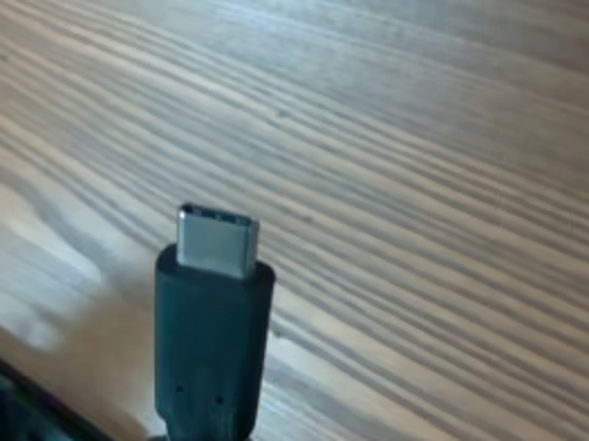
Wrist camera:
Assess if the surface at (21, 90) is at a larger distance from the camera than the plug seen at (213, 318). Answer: yes
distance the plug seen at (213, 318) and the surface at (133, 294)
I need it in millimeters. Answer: Measured in 3D, the distance from the plug seen at (213, 318) to the surface at (133, 294) is 340mm.
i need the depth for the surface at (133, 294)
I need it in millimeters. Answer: From the lens, the surface at (133, 294) is about 409mm away.
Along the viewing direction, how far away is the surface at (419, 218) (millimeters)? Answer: The surface at (419, 218) has a depth from the camera of 339mm.
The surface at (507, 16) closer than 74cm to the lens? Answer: yes
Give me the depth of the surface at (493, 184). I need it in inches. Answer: Looking through the camera, the surface at (493, 184) is about 12.8in away.
